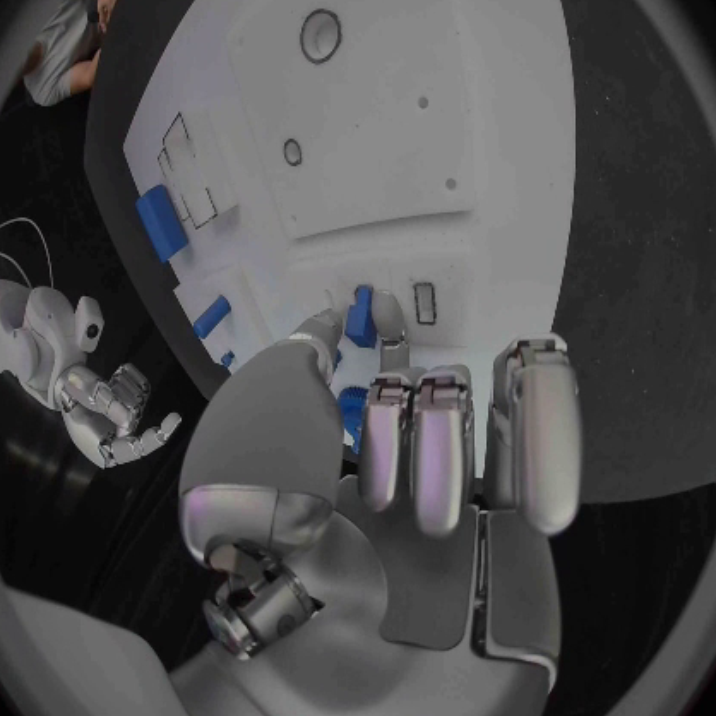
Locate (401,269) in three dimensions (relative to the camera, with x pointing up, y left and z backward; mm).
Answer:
(37, -23, -117)

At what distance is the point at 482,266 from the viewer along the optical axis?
0.104 metres

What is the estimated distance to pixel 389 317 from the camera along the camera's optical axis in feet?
0.408

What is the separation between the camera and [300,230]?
0.127 metres

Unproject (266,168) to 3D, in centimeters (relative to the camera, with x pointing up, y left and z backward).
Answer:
(8.7, 5.3, -11.0)

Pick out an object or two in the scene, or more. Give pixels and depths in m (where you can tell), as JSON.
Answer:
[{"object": "small blue peg", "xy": [357, 312], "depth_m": 0.127}, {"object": "board", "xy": [453, 71]}]

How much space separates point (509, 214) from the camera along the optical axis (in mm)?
84

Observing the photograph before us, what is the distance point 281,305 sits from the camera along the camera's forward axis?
0.183m

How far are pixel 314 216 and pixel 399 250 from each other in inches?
1.96

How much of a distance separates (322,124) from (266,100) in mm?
36

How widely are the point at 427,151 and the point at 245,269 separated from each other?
0.157m

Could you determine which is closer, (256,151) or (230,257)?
(256,151)

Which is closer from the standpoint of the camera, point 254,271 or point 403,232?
point 403,232

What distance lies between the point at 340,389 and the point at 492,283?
15.5cm

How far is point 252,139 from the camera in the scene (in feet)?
0.352

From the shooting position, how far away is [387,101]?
0.236 ft

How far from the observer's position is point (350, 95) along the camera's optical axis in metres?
0.074

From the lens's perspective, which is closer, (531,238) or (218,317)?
(531,238)
